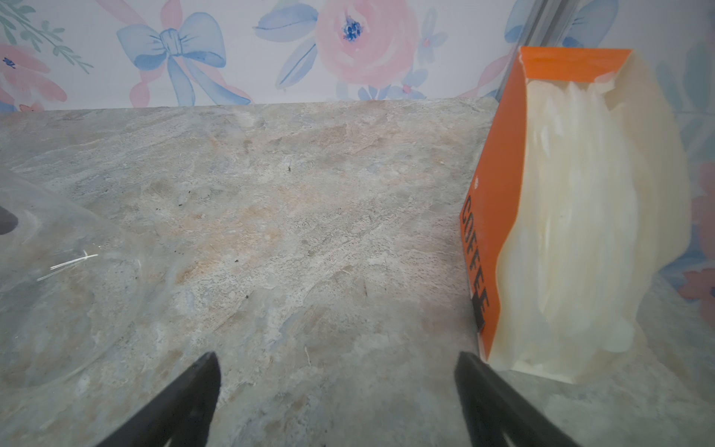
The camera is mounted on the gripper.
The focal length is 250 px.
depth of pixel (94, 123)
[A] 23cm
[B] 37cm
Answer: B
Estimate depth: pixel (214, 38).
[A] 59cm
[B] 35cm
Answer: B
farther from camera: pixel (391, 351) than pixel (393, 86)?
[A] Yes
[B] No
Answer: B
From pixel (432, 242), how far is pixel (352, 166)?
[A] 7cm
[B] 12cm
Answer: B
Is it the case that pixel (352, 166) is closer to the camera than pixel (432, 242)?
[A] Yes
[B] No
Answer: B
